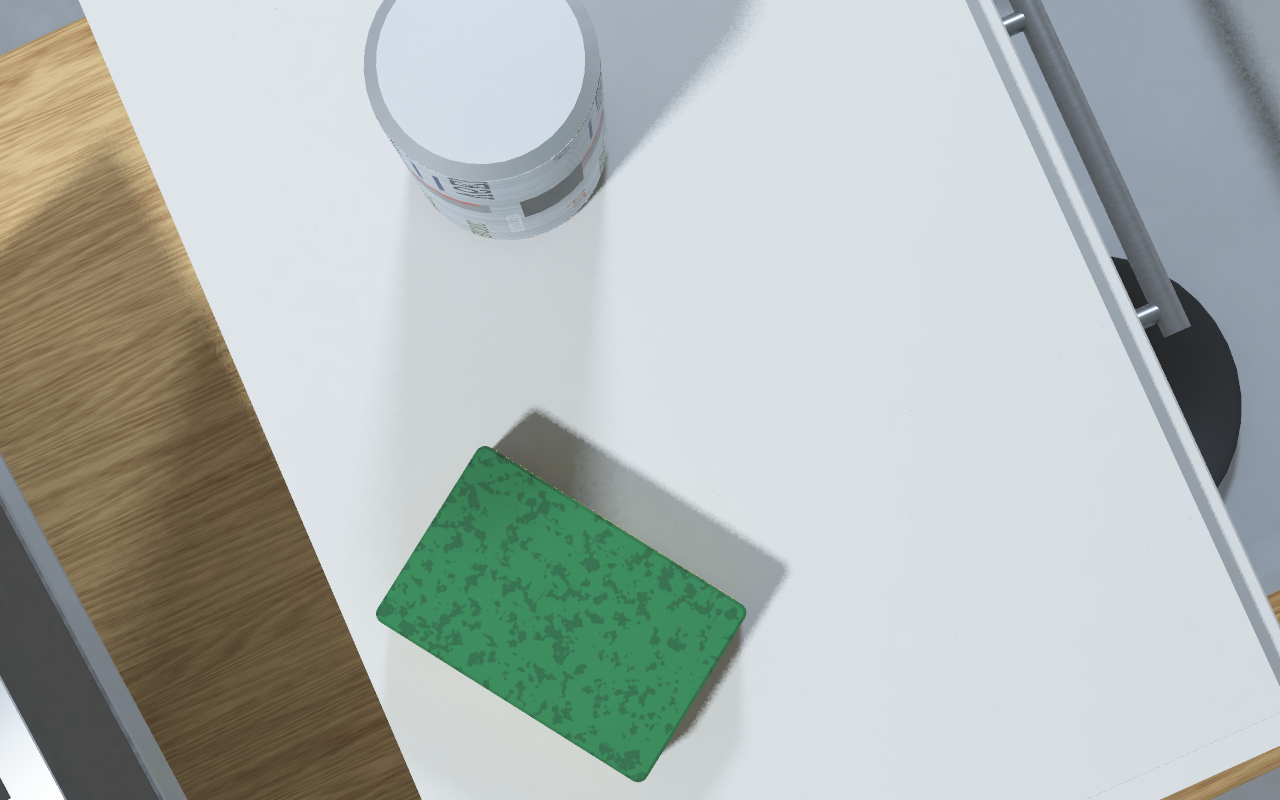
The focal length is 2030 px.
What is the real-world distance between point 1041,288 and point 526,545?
19.4 cm

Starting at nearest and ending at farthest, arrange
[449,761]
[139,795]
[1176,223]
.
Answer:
[449,761]
[139,795]
[1176,223]

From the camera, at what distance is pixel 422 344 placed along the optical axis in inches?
26.77

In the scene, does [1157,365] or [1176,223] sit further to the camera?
[1176,223]

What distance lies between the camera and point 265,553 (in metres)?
0.998

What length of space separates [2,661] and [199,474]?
5.05 inches

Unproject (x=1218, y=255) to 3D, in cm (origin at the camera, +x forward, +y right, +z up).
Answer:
(99.5, 28.3, 7.1)

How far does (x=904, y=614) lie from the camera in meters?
0.674

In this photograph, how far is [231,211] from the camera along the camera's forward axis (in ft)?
2.241

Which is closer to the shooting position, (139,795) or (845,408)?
(845,408)

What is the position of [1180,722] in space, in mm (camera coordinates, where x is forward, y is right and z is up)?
(672, 179, -107)

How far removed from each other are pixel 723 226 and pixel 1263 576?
0.332 metres

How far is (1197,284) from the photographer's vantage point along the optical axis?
994 millimetres

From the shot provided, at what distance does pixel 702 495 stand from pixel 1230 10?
46.6 centimetres

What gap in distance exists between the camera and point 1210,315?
99.3 centimetres

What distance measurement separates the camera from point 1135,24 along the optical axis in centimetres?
100.2

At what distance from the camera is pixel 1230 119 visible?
0.999 metres
